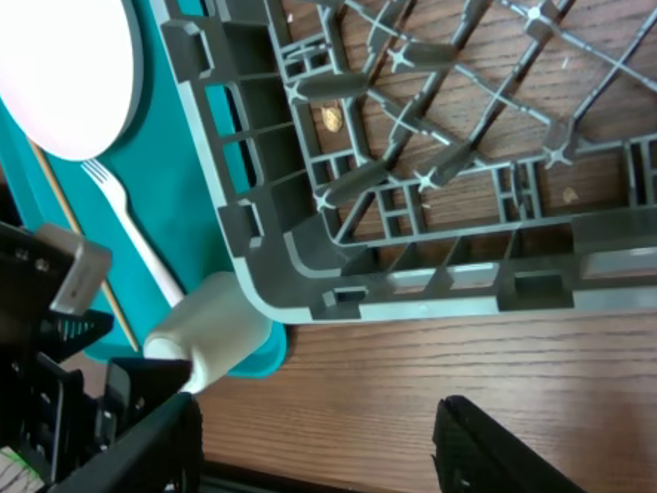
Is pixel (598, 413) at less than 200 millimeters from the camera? No
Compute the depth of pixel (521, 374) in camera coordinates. ~326 millimeters
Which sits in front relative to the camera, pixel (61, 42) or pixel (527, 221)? Pixel (527, 221)
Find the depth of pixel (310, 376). ~412 millimeters
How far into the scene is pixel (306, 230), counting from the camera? ~310 millimeters
